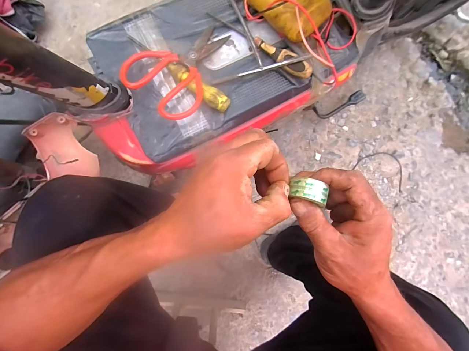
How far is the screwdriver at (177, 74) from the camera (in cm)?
41.0
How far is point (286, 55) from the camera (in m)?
0.416
